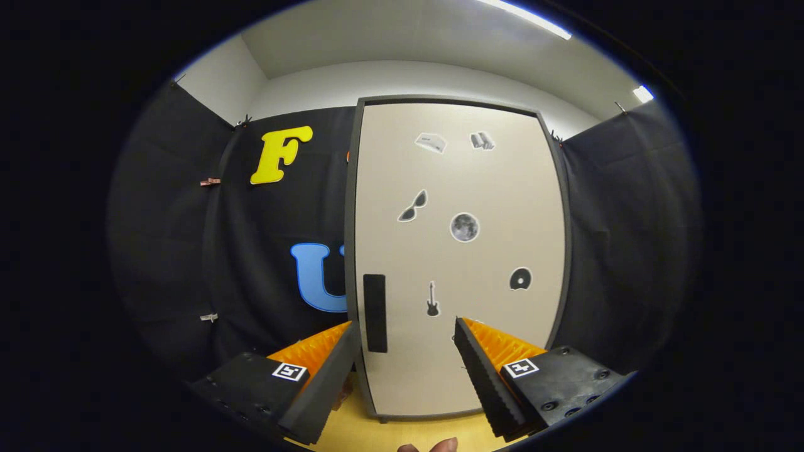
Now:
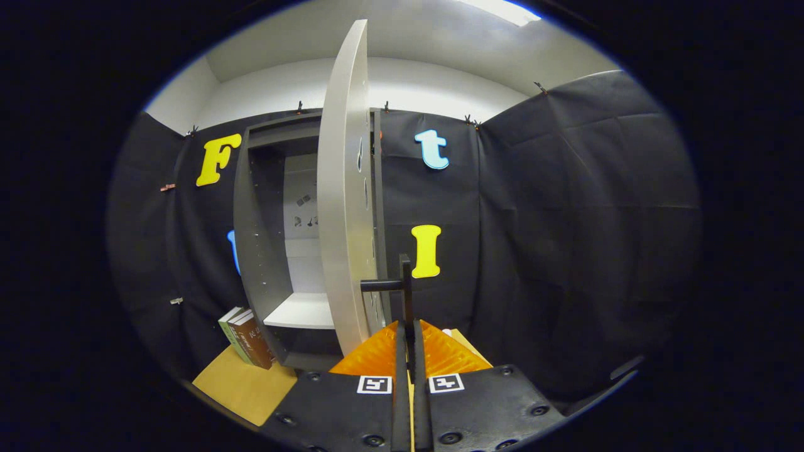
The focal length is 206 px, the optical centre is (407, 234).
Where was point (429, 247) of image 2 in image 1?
hidden
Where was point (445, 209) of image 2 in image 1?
hidden
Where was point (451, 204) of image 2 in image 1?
hidden
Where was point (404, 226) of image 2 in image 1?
hidden
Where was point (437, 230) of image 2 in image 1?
hidden
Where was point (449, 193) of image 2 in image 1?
hidden
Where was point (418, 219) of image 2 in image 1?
hidden
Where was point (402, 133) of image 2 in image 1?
hidden
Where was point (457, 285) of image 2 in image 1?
hidden
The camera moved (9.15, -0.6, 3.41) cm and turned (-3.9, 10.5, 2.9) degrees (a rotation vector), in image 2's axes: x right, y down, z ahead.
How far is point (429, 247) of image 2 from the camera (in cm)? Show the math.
Same point in image 1: hidden, so can't triangulate
Depth ~ 42.9 cm
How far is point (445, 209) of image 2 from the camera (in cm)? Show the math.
Same point in image 1: hidden, so can't triangulate
Depth ~ 43.6 cm
